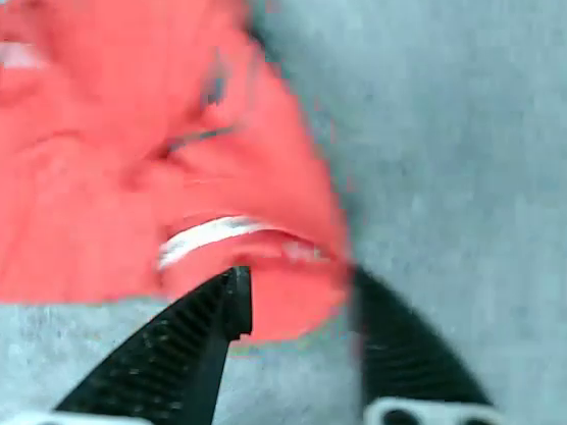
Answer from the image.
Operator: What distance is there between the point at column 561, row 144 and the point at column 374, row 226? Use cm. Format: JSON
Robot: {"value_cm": 13.3}
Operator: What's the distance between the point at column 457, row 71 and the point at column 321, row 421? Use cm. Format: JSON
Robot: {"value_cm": 23.9}
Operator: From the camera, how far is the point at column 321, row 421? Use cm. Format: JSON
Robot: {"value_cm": 29.9}
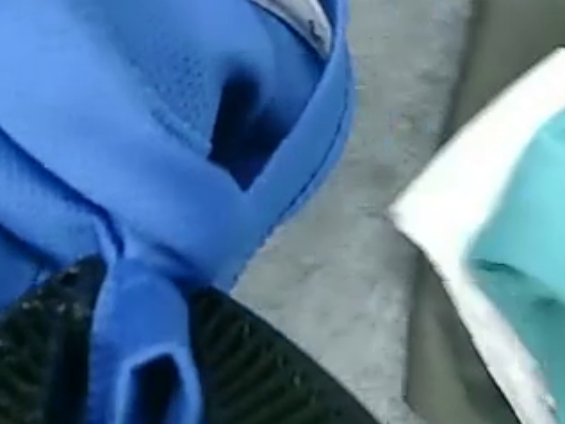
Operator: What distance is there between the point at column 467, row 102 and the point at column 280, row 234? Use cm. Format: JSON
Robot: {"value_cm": 7.9}
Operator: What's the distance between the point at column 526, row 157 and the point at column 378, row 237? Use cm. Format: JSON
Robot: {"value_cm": 6.4}
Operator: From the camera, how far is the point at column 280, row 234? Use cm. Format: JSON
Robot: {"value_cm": 29.1}
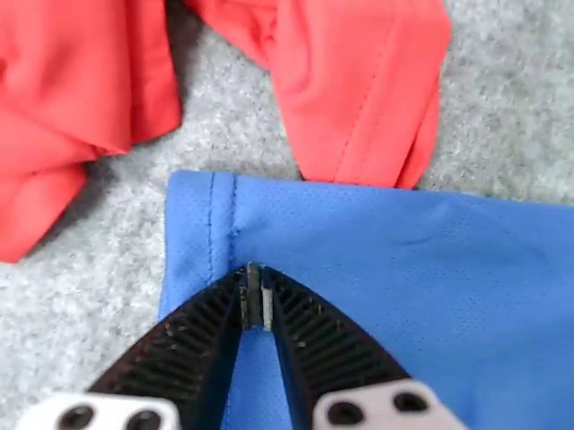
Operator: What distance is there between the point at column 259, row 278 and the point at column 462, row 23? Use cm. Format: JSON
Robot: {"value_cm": 10.2}
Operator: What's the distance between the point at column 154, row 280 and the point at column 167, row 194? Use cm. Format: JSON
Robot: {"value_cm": 3.1}
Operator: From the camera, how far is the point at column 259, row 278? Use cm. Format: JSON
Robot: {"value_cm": 12.2}
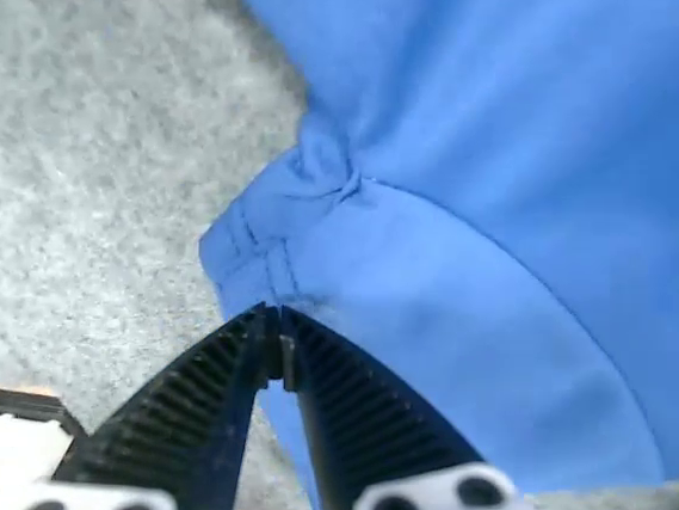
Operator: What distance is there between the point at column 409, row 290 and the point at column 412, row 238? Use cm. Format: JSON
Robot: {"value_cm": 1.5}
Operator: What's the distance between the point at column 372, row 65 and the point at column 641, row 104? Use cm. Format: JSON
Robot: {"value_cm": 5.6}
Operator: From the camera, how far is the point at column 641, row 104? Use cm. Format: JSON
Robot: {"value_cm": 11.5}
